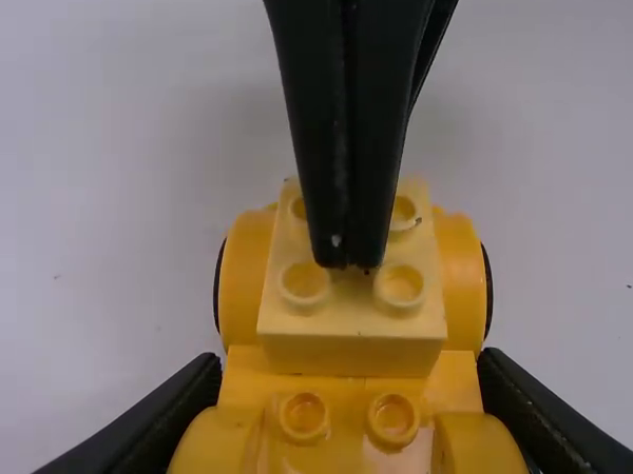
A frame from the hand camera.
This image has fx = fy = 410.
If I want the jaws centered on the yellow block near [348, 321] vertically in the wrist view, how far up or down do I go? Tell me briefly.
Go 1.0 inches up.

